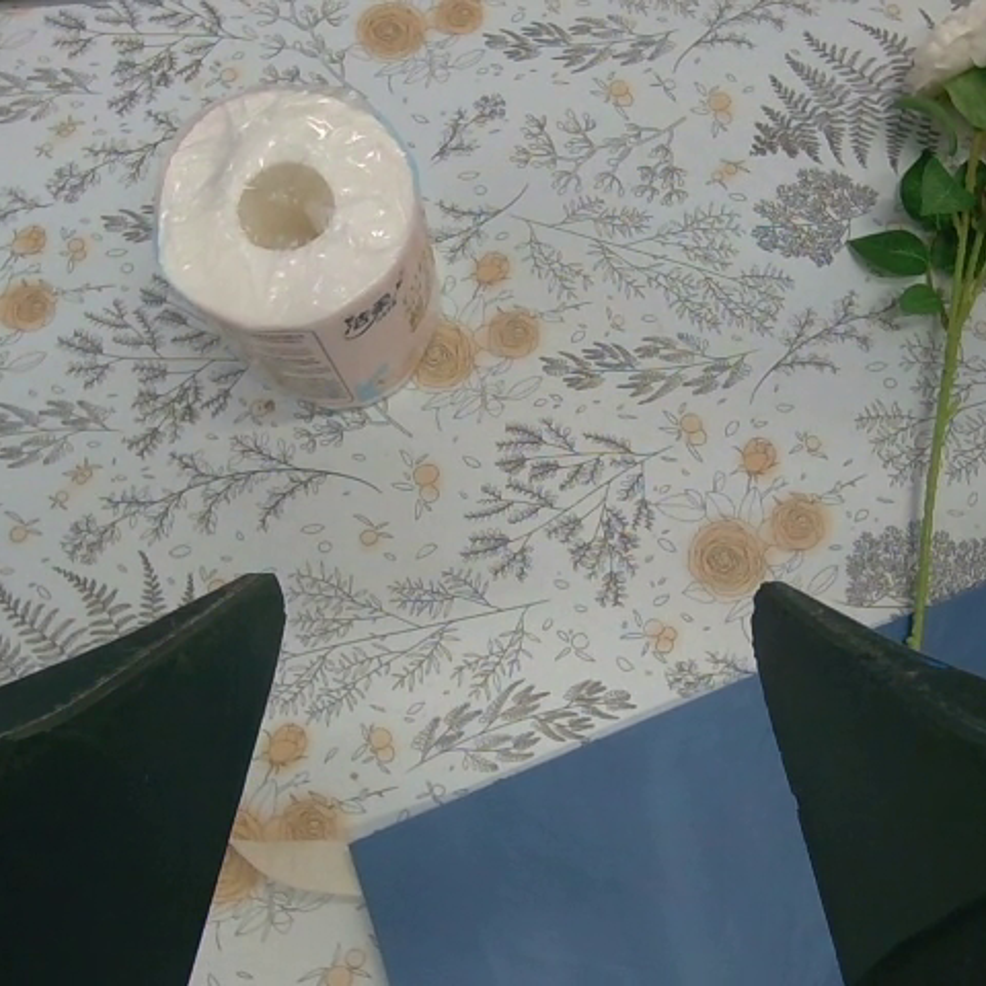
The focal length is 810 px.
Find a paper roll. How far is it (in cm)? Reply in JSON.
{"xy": [294, 237], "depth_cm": 32.9}
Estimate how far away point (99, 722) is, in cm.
8.6
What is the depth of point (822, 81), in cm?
46.1
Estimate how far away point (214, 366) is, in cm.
42.1
